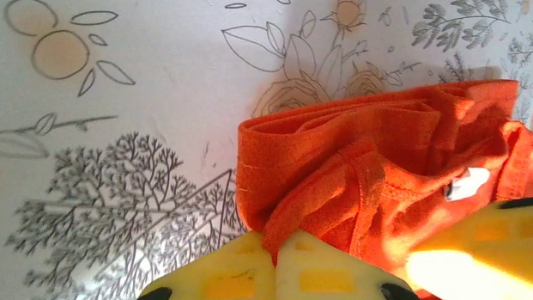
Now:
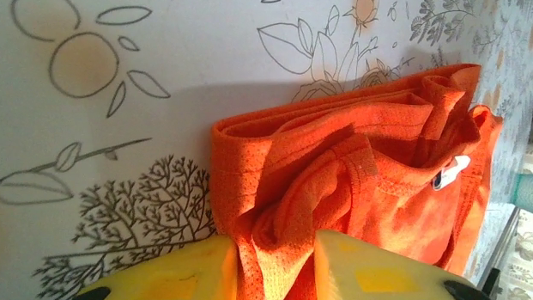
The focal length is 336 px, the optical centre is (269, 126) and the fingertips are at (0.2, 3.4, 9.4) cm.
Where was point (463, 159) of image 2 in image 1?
[478, 171]
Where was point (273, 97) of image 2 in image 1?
[241, 91]
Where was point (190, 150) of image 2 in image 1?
[152, 129]
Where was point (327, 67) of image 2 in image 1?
[303, 67]
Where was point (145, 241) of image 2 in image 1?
[111, 204]
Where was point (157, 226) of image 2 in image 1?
[122, 192]
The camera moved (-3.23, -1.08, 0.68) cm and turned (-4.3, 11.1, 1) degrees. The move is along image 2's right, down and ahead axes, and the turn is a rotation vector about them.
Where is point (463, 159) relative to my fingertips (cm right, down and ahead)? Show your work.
Match in image 1: (478, 171)
Lens distortion: small
Without the rotation = (478, 171) rotated by (4.3, -11.1, -1) degrees = (396, 140)
Disparity in x = 396 − 463 = -67 px
Pixels from centre = 396 − 269 = 127 px
Depth = (focal length × move right − pixels from centre × move ahead) ÷ disparity = (336 × (-3.23) − 127 × 0.68) ÷ (-67) = (-1085.28 − 86.36) ÷ (-67) = -1171.64 ÷ (-67) = 17.5 cm
Right of the camera = (x − centre x) × depth ÷ focal length = (463 − 269) × 17.5 ÷ 336 = 10.1 cm
Down from the camera = (y − centre y) × depth ÷ focal length = (159 − 126) × 17.5 ÷ 336 = 1.7 cm
From the fingertips = (right, down, depth) − fingertips = (10.1, 1.7, 17.5) − (0.2, 3.4, 9.4) = (9.9, -1.7, 8.1) cm
Between the fingers? no
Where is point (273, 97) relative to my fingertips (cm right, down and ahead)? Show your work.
Match in image 1: (241, 91)
Lens distortion: small
Without the rotation = (241, 91) rotated by (4.3, -11.1, -1) degrees = (172, 65)
Disparity in x = 172 − 273 = -101 px
Pixels from centre = 172 − 269 = -97 px
Depth = (focal length × move right − pixels from centre × move ahead) ÷ disparity = (336 × (-3.23) − (-97) × 0.68) ÷ (-101) = (-1085.28 − (-65.96)) ÷ (-101) = -1019.32 ÷ (-101) = 10.1 cm
Right of the camera = (x − centre x) × depth ÷ focal length = (273 − 269) × 10.1 ÷ 336 = 0.1 cm
Down from the camera = (y − centre y) × depth ÷ focal length = (97 − 126) × 10.1 ÷ 336 = -0.9 cm
From the fingertips = (right, down, depth) − fingertips = (0.1, -0.9, 10.1) − (0.2, 3.4, 9.4) = (-0.1, -4.3, 0.7) cm
Between the fingers? no
